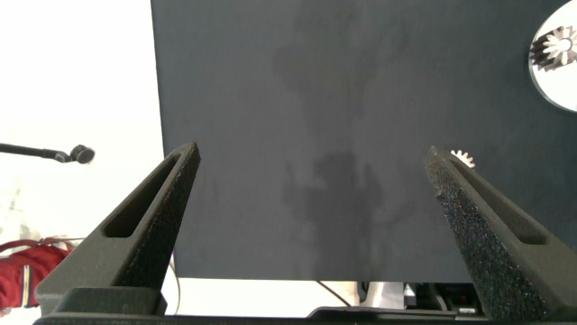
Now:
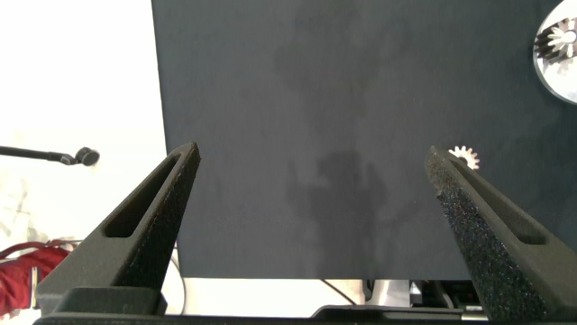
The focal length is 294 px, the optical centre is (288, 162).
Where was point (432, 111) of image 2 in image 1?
[429, 115]
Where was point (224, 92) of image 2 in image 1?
[223, 92]
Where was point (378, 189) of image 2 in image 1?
[374, 191]
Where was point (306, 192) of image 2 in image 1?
[303, 194]
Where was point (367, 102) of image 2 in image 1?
[365, 105]
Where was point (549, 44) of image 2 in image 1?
[544, 51]
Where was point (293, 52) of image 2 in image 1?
[292, 54]
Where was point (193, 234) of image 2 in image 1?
[189, 234]
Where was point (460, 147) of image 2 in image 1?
[456, 151]
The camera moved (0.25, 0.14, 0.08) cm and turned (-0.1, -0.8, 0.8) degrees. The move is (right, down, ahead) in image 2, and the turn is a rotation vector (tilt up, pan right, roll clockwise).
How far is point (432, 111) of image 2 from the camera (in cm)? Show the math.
Match in image 1: (429, 115)
Lens distortion: small
With the camera's turn undone = (429, 115) rotated by (0.1, 0.8, -0.8) degrees = (433, 112)
Disparity in x = 433 - 432 = 1 px, too small to triangulate
Depth by eye: about 37.9 cm
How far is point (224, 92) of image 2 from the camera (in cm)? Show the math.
Match in image 1: (223, 92)
Lens distortion: small
With the camera's turn undone = (223, 92) rotated by (0.1, 0.8, -0.8) degrees = (226, 93)
Disparity in x = 226 - 224 = 2 px, too small to triangulate
Depth by eye: about 42.6 cm
